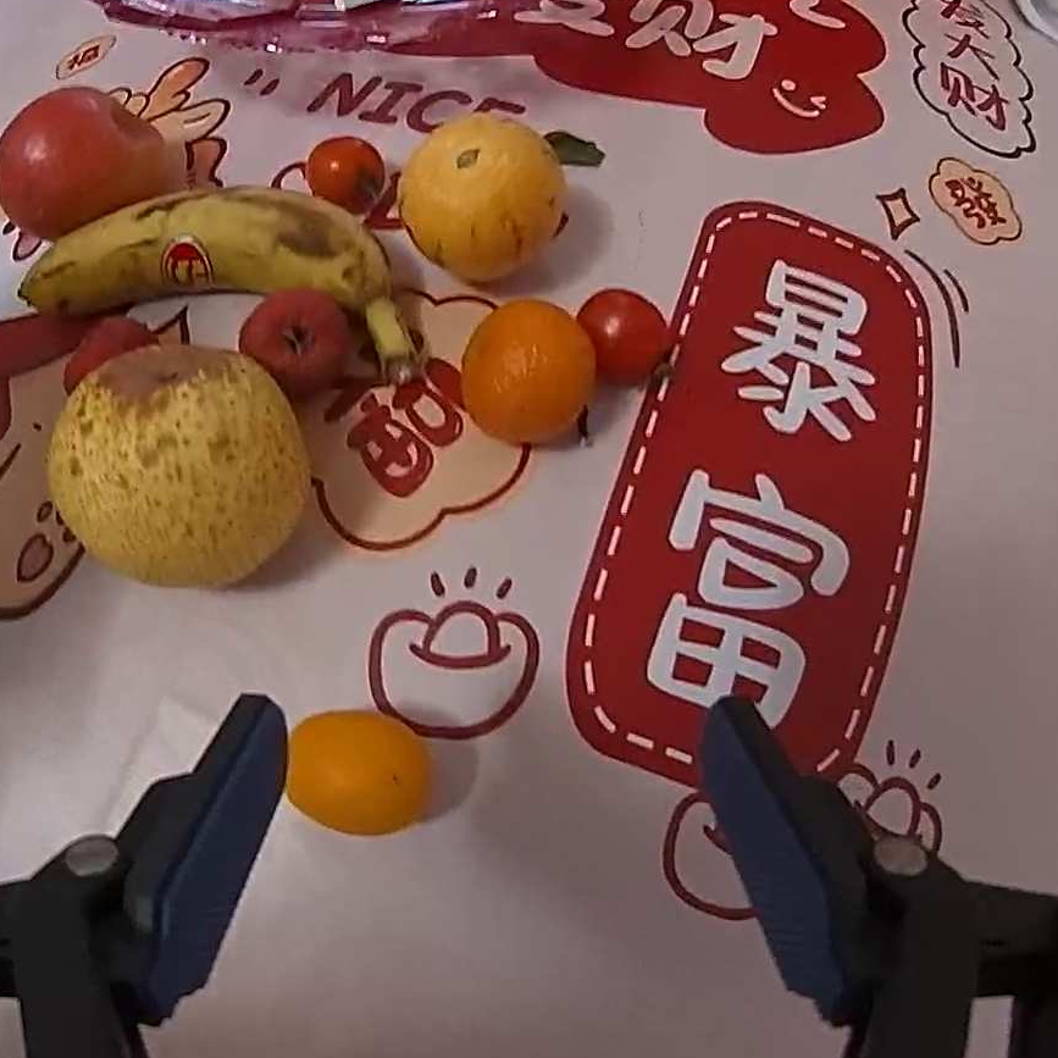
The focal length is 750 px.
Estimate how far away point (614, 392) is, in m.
0.23
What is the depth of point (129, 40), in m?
0.32
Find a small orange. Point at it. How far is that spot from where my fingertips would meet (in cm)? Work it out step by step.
Where the fingertips would meet: pixel (499, 715), depth ≈ 12.9 cm
Small orange: pixel (527, 355), depth ≈ 19.4 cm
Ahead = object depth - fingertip depth = 19.4 - 12.9 = 6.5 cm
Right of the fingertips ≈ 0.8 cm
Down from the fingertips ≈ -7.7 cm
Distance = sqrt(ahead^2 + right^2 + down^2) = sqrt(6.5^2 + 0.8^2 + (-7.7)^2) = 10.1 cm
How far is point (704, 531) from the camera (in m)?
0.21
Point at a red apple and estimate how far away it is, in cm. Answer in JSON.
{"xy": [79, 158], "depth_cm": 21.3}
